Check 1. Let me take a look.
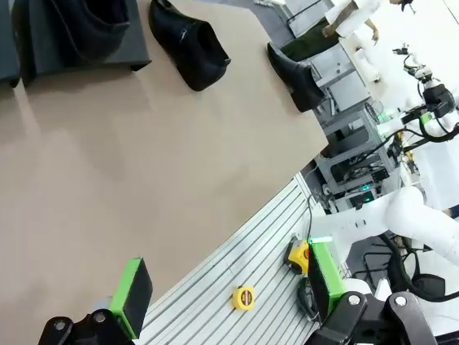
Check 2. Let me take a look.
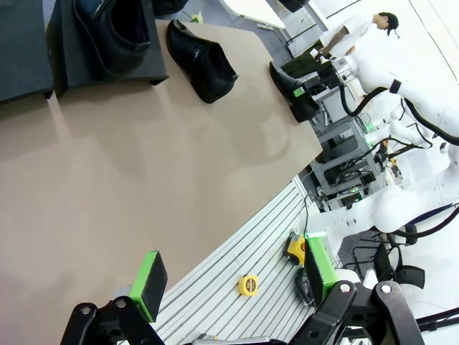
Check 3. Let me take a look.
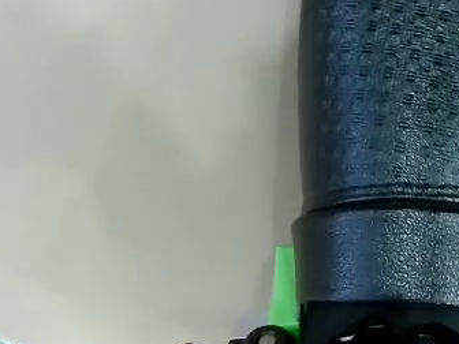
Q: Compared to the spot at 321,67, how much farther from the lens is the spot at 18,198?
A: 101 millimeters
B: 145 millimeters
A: A
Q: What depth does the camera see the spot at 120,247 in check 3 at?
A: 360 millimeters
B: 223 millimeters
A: B
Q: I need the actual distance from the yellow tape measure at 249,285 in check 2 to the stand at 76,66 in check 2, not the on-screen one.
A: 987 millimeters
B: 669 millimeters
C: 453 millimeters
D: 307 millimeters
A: B
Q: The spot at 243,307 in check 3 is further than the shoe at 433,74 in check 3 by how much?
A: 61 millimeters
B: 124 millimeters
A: B
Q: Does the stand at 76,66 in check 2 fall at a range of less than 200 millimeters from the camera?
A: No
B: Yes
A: A
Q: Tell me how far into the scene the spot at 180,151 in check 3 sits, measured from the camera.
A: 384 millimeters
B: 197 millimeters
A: B
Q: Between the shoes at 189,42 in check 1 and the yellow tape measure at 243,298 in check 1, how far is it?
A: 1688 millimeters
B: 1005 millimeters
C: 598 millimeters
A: C
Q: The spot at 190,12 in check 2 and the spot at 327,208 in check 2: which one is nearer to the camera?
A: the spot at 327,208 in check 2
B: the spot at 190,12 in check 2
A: B
